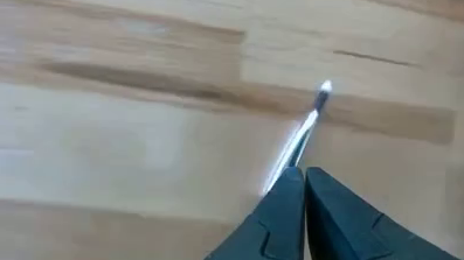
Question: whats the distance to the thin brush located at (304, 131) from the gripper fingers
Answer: Roughly 2.1 cm.

